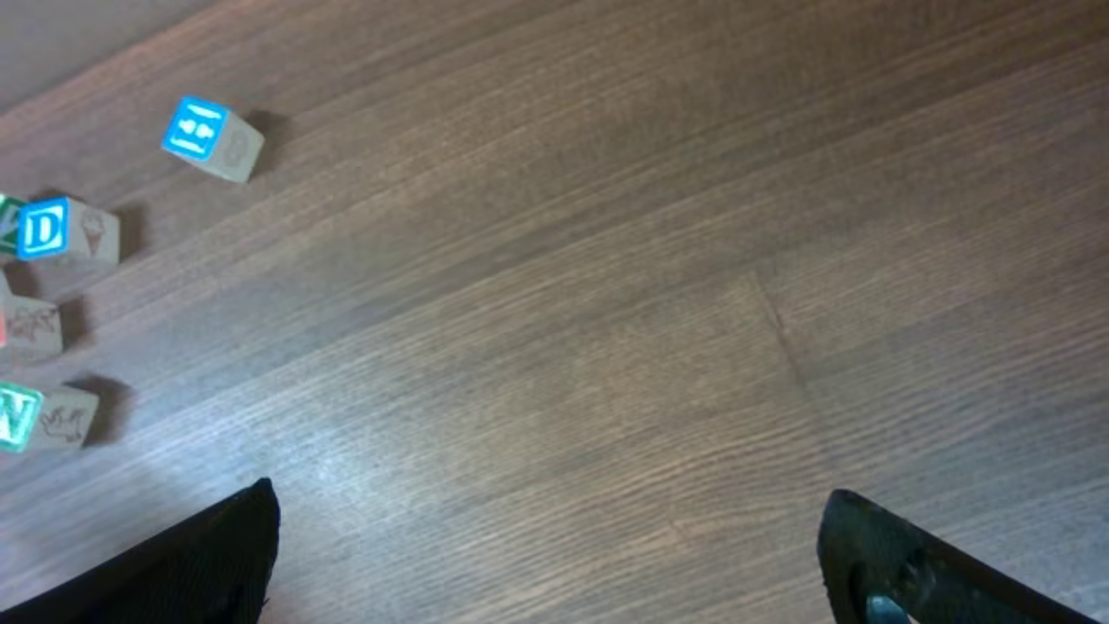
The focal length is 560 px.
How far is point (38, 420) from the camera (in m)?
0.27
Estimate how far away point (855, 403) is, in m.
0.24
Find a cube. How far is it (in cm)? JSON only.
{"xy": [214, 139], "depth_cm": 28.5}
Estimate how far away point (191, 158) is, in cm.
28.6
